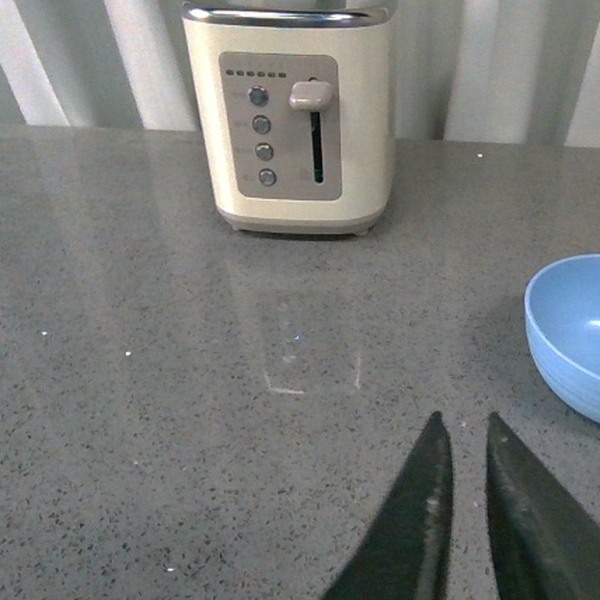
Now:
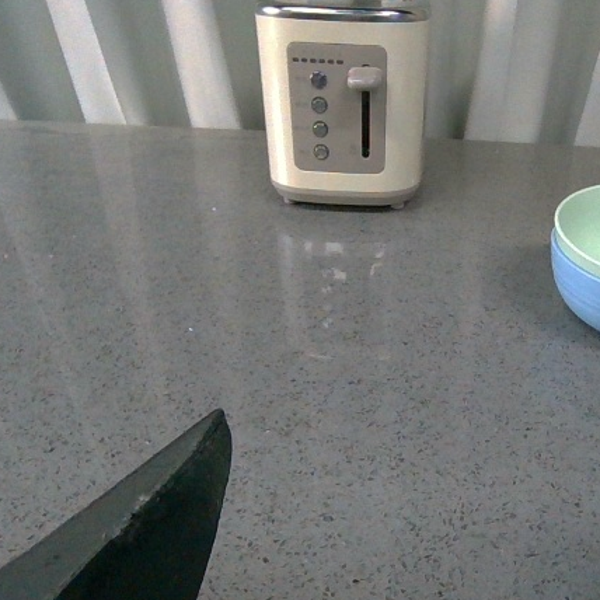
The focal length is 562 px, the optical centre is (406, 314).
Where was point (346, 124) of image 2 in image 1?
[295, 146]
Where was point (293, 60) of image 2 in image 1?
[227, 74]
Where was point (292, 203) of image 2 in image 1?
[241, 232]
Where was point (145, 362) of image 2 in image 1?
[36, 464]
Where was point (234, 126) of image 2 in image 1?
[189, 128]
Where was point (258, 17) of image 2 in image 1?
[186, 21]
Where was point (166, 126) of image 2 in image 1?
[113, 128]
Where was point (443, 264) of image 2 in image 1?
[407, 312]
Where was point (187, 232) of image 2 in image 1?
[116, 271]
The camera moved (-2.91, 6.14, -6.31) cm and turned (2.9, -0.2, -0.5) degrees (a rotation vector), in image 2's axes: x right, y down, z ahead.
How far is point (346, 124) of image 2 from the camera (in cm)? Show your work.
Same point in image 1: (295, 146)
Lens distortion: small
Corrected for the turn = (295, 146) rotated by (-2.9, 0.2, 0.5) degrees = (300, 176)
Parallax in y = 176 − 124 = 52 px
Pixels from centre = 176 − 314 = -138 px
Depth = (focal length × move down − pixels from centre × move ahead) ÷ parallax = (562 × 6.14 − (-138) × (-6.31)) ÷ 52 = (3450.68 − 870.78) ÷ 52 = 2579.9 ÷ 52 = 49.6 cm
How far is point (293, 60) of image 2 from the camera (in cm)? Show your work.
Same point in image 1: (227, 74)
Lens distortion: small
Corrected for the turn = (227, 74) rotated by (-2.9, 0.2, 0.5) degrees = (235, 106)
Parallax in x = 235 − 293 = -58 px
Pixels from centre = 235 − 406 = -171 px
Depth = (focal length × move right − pixels from centre × move ahead) ÷ parallax = (562 × (-2.91) − (-171) × (-6.31)) ÷ (-58) = (-1635.42 − 1079.01) ÷ (-58) = -2714.43 ÷ (-58) = 46.8 cm
